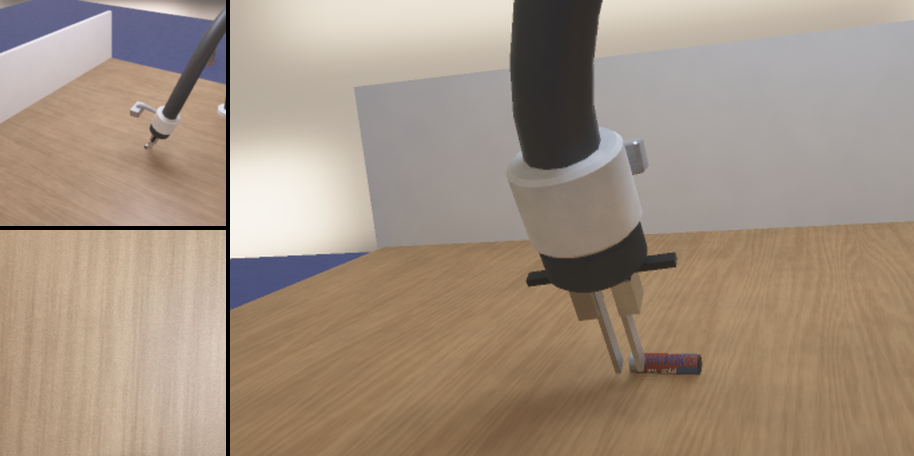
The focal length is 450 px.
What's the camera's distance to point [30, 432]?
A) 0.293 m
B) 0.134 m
B
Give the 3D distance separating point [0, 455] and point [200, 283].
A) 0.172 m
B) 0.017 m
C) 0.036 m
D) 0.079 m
D
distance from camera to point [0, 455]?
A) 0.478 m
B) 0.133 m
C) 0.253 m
B
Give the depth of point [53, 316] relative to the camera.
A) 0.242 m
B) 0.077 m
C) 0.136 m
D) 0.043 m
C
